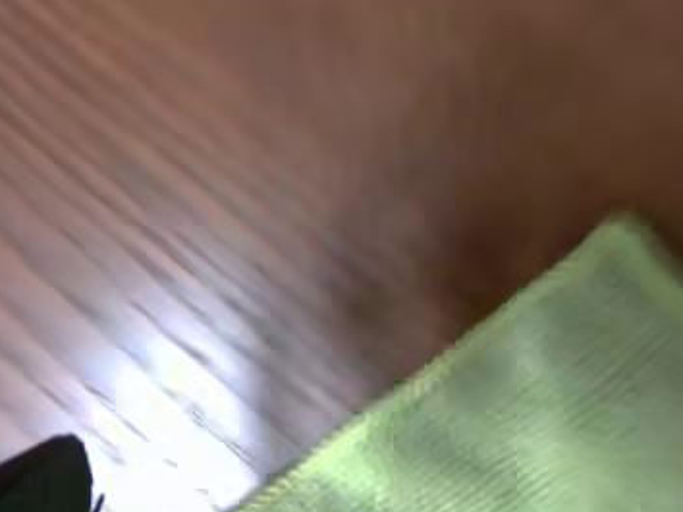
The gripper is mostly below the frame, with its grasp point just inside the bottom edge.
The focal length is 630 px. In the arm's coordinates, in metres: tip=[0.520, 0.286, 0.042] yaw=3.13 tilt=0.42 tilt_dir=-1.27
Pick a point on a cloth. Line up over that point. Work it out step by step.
Cloth: pixel (548, 458)
Where the gripper would land: (415, 415)
Gap right in the image ≈ 0.029 m
Gap up in the image ≈ -0.009 m
Image right, in the arm's axes = (cos(yaw), sin(yaw)) = (cos(3.13), sin(3.13)) = (-1.000, 0.012)
Image up, in the arm's axes = (-sin(yaw), cos(yaw)) = (-0.012, -1.000)
Move = gap right × image right + gap up × image up = 0.029 × (-1.000, 0.012) + (-0.009) × (-0.012, -1.000) = (-0.029, 0.009) m
Goal = tip + move = (0.520, 0.286) + (-0.029, 0.009) = (0.491, 0.295) m
Length of the move = √((-0.029)² + 0.009²) = 0.030 m
Lined up before the move (within 0.02 m)? 0.030 ≥ 0.02, so no
